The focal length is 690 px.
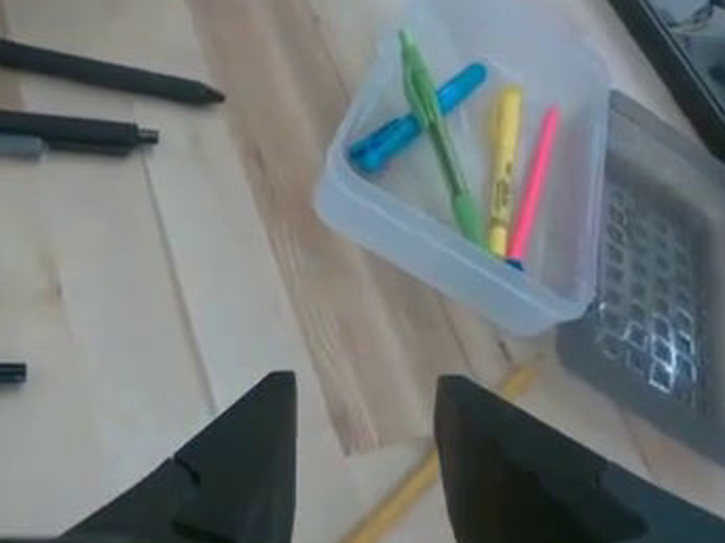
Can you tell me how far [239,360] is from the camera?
25.2 cm

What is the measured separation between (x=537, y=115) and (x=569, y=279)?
0.151 m

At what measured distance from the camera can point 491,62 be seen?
0.441 meters

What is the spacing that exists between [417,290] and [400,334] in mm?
28

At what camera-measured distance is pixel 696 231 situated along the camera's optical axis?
1.502 ft

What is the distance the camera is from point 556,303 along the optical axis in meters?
0.300

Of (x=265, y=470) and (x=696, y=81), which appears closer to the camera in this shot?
(x=265, y=470)

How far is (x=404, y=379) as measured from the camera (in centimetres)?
28.6

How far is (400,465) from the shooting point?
26.4 cm

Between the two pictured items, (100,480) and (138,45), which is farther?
(138,45)

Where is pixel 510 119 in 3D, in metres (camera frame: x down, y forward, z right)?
(-0.087, 0.401, 0.083)

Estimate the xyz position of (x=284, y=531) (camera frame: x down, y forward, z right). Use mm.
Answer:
(34, 87, -10)

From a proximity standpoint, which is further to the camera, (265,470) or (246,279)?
(246,279)

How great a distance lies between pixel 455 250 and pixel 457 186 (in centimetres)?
6.1

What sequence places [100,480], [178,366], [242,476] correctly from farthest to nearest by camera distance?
[178,366], [100,480], [242,476]

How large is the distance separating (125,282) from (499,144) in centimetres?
22.9

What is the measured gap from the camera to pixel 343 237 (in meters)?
0.309

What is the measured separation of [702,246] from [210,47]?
328 millimetres

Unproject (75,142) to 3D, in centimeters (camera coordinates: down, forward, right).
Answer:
(-5.0, 25.8, -11.2)

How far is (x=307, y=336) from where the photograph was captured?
10.73 inches

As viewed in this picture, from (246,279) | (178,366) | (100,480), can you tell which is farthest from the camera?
(246,279)

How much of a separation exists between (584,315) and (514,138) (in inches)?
4.61

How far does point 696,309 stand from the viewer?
412 mm
